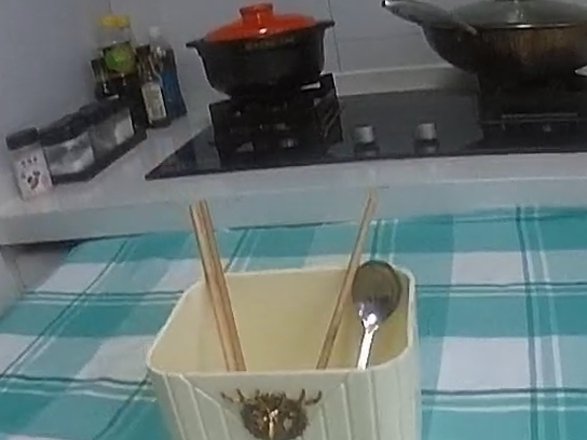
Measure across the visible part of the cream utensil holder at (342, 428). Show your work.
Real span ~ 15.2 cm
Opposite edges: (158, 399), (417, 393)
Apparent span = sqrt((417 - 158)**2 + (399 - 393)**2) = 259 px
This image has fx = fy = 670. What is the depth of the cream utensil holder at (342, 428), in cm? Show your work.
Distance from the camera = focal length * real span / apparent span = 670 * 15.2 / 259 = 39.3 cm
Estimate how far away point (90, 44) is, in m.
1.258
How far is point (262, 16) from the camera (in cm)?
99.9
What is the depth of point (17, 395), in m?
0.630
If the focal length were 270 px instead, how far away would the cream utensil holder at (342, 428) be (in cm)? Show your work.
Distance from the camera = focal length * real span / apparent span = 270 * 15.2 / 259 = 15.8 cm
